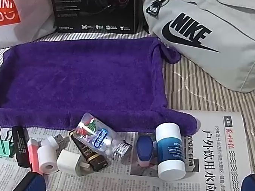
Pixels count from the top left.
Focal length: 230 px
Pick the farther one: the towel near <72, 86> or the blue-and-white bottle near <171, 152>.
A: the towel
B: the blue-and-white bottle
-> A
Jaw opening for the blue-and-white bottle near <171, 152>?
A: 3.4 centimetres
B: 1.6 centimetres
-> A
Need the blue-and-white bottle near <171, 152>'s length.
A: 8.1 centimetres
B: 5.5 centimetres
-> A
